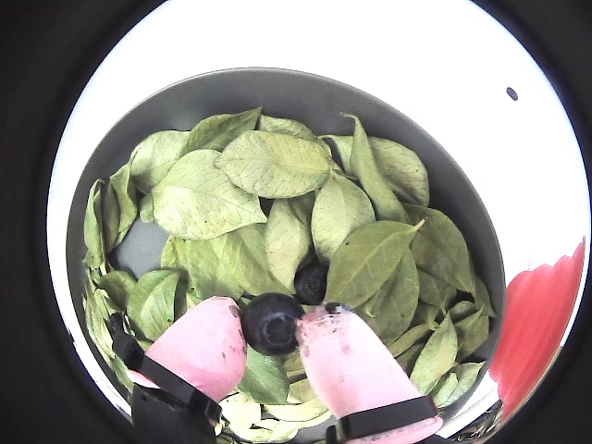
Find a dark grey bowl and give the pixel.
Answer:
(277,83)

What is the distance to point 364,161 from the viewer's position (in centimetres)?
12.3

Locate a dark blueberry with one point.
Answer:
(273, 320)
